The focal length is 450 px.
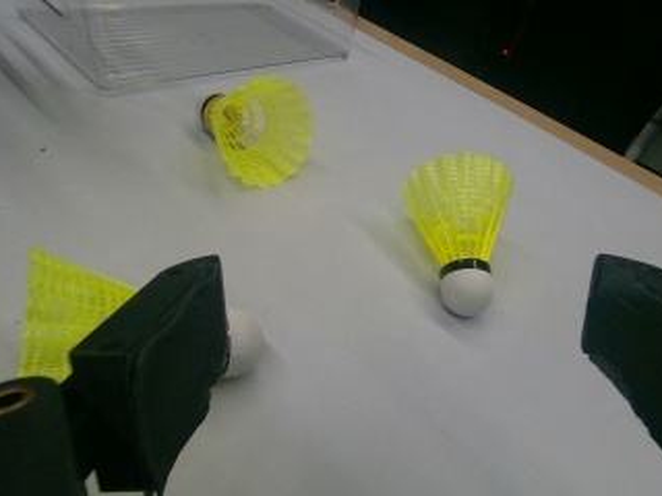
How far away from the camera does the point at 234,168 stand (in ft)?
0.89

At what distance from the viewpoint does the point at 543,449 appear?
0.18m

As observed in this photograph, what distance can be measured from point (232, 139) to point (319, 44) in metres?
0.20

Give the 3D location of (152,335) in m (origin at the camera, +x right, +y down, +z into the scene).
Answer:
(-0.026, 0.013, 0.067)

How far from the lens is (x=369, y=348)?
0.20 meters

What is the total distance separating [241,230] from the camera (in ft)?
0.81

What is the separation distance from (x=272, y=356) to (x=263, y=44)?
296mm

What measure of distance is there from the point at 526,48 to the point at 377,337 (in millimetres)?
1907

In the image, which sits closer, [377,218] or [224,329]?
[224,329]

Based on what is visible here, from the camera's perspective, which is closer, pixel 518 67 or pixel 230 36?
pixel 230 36

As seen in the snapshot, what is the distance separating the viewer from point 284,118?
28.1 cm

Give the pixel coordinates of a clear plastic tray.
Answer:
(187, 32)

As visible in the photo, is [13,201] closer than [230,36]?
Yes

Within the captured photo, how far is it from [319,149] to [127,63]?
0.15 m

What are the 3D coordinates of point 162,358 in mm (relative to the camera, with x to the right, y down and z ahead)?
(-25, 16, 68)

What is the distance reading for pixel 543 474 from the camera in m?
0.17

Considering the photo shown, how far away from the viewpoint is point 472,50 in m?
1.60

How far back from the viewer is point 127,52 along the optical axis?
1.069ft
